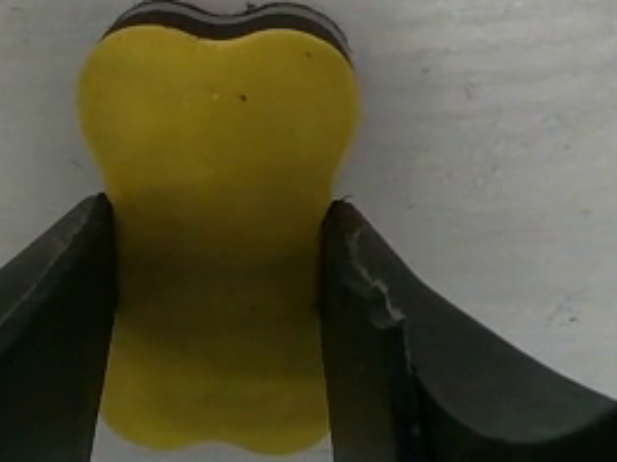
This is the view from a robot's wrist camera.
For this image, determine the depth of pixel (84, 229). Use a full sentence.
The estimated depth of pixel (84, 229) from the camera is 0.128 m.
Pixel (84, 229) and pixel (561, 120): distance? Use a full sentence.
Measured in 3D, the distance from pixel (84, 229) to pixel (561, 120) is 0.078 m.
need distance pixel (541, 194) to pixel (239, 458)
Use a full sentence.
Pixel (541, 194) and pixel (239, 458) are 0.075 m apart.
